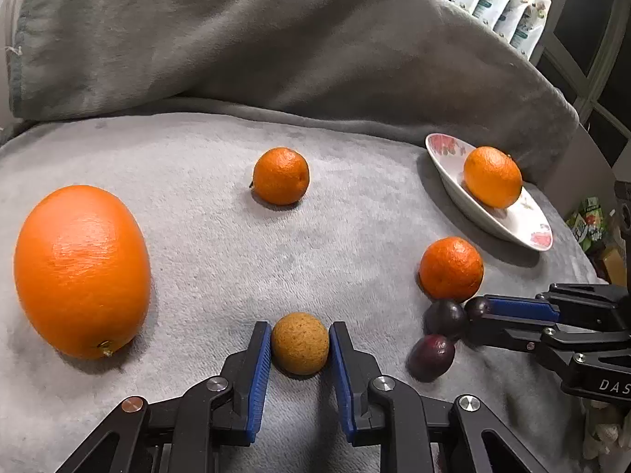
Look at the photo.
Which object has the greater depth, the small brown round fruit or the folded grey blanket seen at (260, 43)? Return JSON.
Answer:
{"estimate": "folded grey blanket"}
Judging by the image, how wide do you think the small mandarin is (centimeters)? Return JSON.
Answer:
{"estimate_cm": 3.5}
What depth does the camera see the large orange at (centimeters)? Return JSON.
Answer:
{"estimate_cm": 7.2}
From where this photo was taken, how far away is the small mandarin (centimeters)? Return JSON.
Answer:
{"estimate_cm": 16.0}
